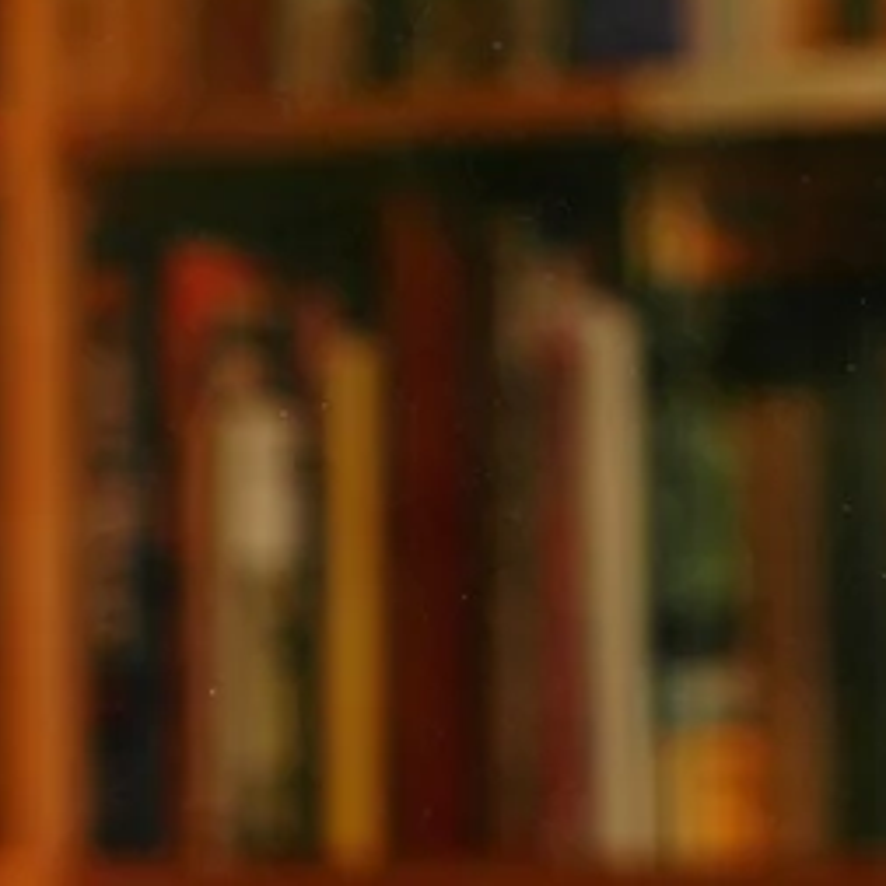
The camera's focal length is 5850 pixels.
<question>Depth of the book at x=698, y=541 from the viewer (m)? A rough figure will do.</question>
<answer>2.0 m</answer>
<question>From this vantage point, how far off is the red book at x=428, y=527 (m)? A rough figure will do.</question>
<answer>2.0 m</answer>
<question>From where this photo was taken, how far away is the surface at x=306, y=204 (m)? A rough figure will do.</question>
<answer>2.1 m</answer>
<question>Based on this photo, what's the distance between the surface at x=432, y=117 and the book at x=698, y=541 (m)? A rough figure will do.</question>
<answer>0.2 m</answer>
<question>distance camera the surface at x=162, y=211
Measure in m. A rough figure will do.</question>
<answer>2.1 m</answer>
